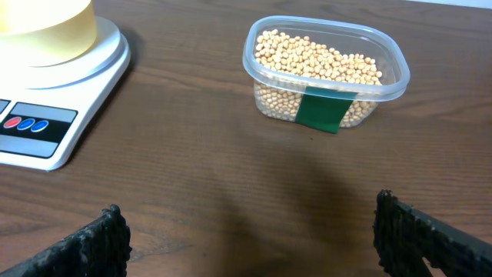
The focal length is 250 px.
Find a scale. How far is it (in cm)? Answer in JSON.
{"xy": [54, 95], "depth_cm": 26.1}
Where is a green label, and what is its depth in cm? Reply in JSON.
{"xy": [324, 108], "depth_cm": 24.8}
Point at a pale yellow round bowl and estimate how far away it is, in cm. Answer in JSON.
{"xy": [48, 29], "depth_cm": 23.2}
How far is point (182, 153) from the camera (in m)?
0.254
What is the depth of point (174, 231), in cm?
20.7
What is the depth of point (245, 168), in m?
0.247
